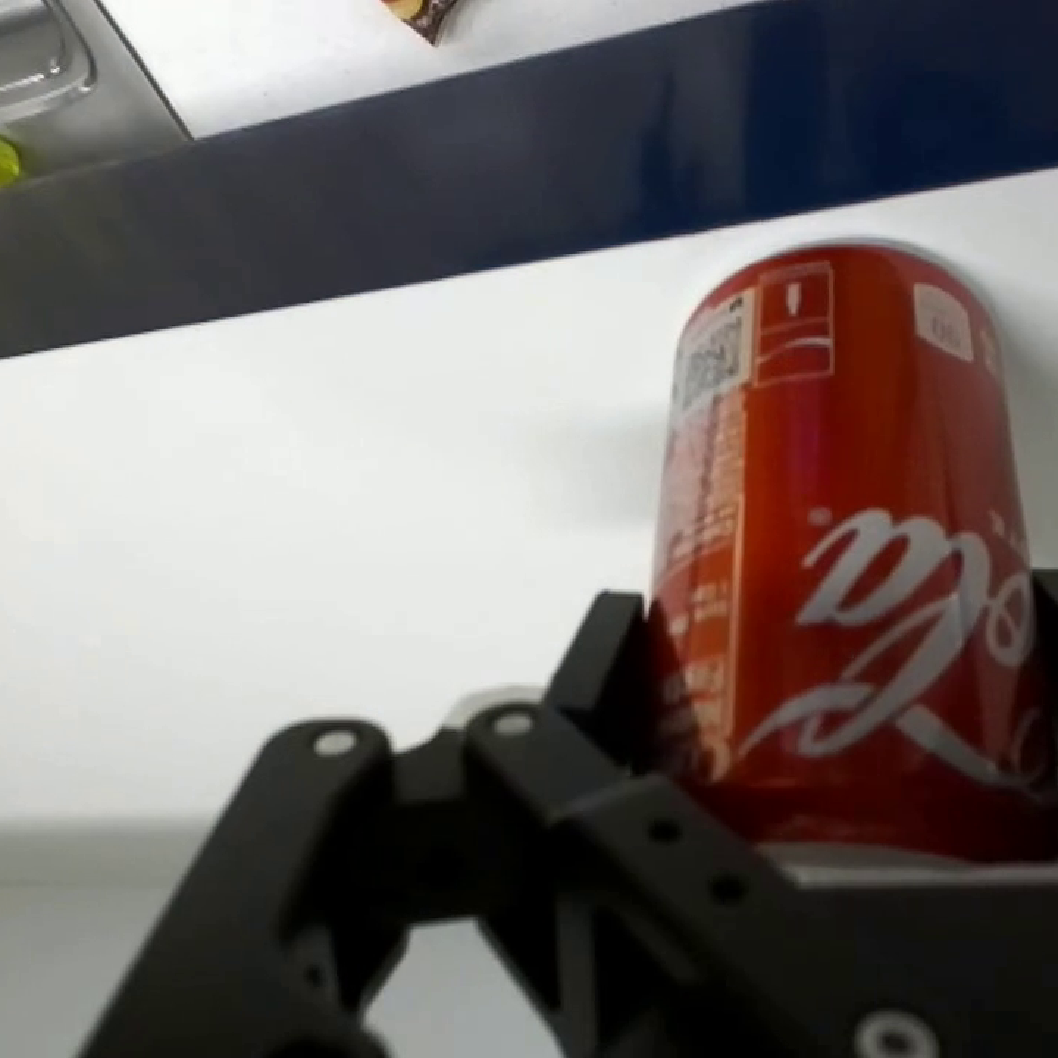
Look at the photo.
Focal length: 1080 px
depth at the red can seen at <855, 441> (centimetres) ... 15
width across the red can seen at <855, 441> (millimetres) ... 52
